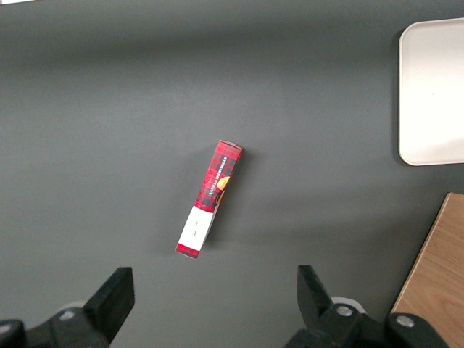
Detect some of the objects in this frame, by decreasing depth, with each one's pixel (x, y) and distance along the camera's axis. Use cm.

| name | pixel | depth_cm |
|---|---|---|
| white tray | [431, 72] | 52.5 |
| brown wooden board | [433, 291] | 51.0 |
| red plaid box | [226, 155] | 47.6 |

